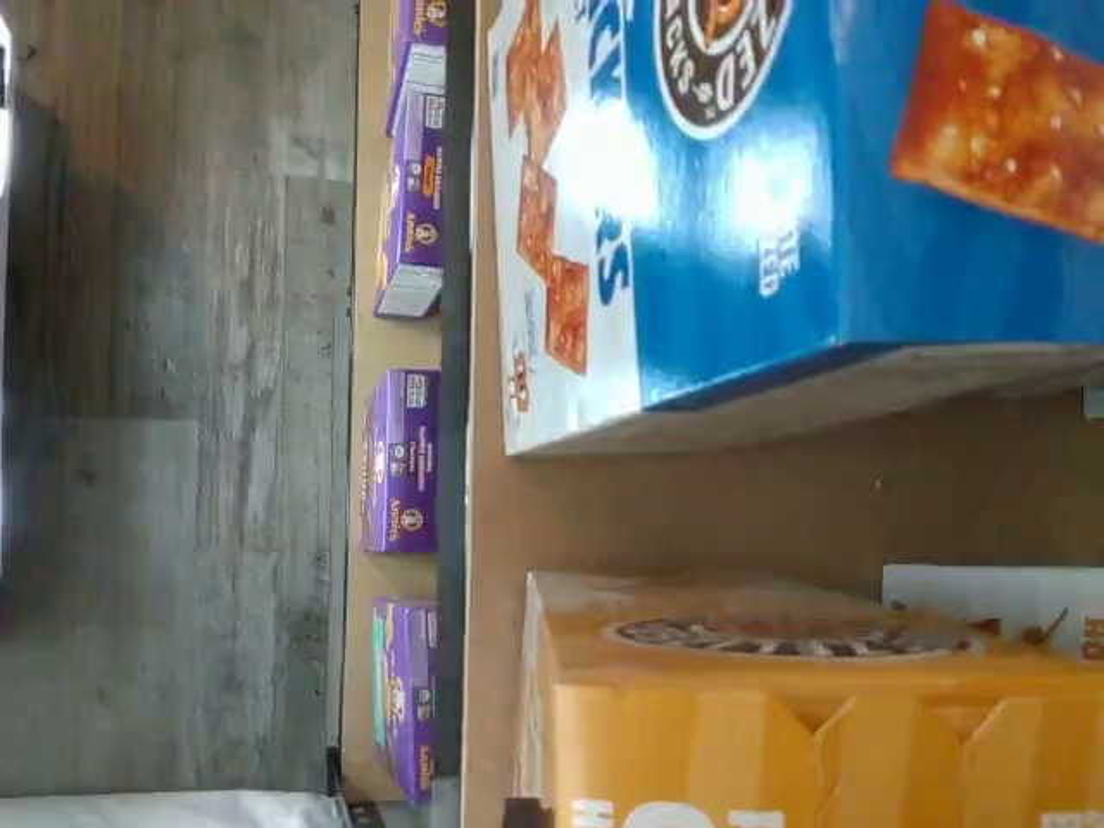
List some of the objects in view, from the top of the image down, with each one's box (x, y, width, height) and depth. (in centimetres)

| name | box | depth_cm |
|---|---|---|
| blue cracker box | [486, 0, 618, 454] | 17.1 |
| purple box | [386, 0, 61, 136] | 82.1 |
| purple box | [374, 91, 71, 226] | 80.1 |
| purple box | [361, 369, 79, 185] | 77.4 |
| white box | [883, 564, 221, 97] | 27.6 |
| purple box | [373, 599, 63, 205] | 78.0 |

